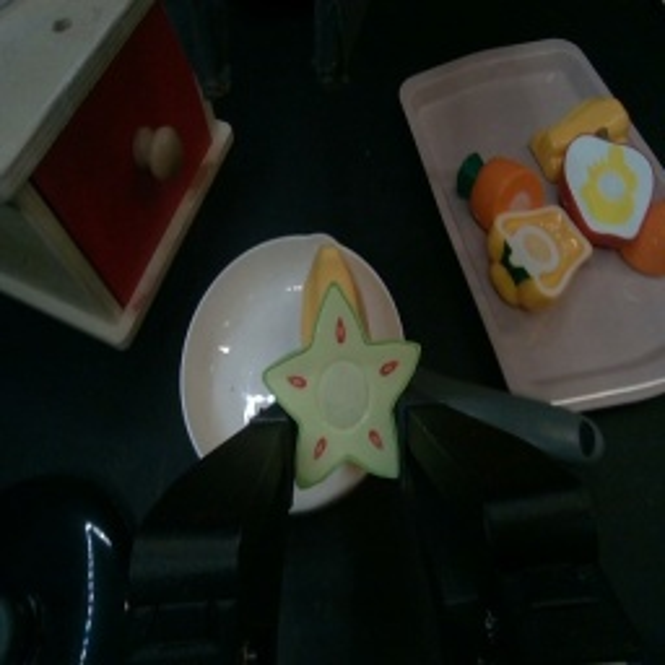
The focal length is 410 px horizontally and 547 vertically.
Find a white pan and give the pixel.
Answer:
(232, 351)

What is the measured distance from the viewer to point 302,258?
24.9 centimetres

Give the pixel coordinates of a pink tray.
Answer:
(624, 367)

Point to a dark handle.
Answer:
[533, 424]
